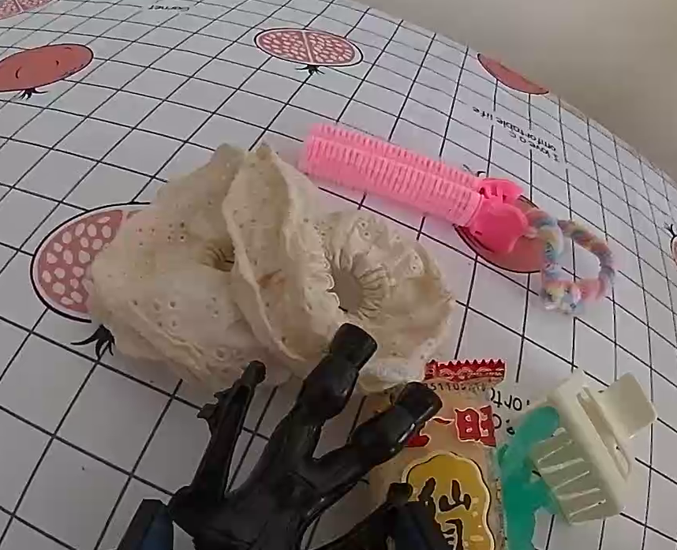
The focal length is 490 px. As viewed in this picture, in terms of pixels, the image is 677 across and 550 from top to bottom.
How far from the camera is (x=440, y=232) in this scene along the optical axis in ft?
0.726

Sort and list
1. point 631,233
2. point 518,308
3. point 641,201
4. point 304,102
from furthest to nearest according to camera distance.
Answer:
point 641,201
point 631,233
point 304,102
point 518,308

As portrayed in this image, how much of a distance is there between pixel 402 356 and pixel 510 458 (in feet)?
0.169

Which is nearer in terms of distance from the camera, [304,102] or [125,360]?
[125,360]

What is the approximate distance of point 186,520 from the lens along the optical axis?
9.7cm

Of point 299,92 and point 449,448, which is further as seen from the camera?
point 299,92

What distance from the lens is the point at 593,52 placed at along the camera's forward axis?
1.244ft

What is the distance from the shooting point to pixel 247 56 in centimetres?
27.9

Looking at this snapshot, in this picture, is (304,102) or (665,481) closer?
(665,481)

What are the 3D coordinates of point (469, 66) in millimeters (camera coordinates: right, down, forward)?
(105, -169, 352)

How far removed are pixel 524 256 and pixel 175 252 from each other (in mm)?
166

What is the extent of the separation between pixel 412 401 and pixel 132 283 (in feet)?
0.292

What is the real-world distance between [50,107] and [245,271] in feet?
0.581

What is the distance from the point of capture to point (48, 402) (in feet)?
0.429

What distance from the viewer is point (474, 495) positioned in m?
0.123

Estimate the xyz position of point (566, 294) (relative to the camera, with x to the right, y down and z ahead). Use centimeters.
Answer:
(10.4, 0.4, 20.5)

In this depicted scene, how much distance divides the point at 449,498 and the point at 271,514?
0.052 metres

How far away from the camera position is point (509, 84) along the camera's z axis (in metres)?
0.356

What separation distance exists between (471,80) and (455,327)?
0.231 metres

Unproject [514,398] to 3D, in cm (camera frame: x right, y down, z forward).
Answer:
(7.0, 4.6, 17.9)

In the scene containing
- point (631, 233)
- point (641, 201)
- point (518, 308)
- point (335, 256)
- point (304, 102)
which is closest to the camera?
point (335, 256)

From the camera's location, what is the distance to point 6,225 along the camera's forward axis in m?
0.167

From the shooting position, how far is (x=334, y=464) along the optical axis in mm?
111
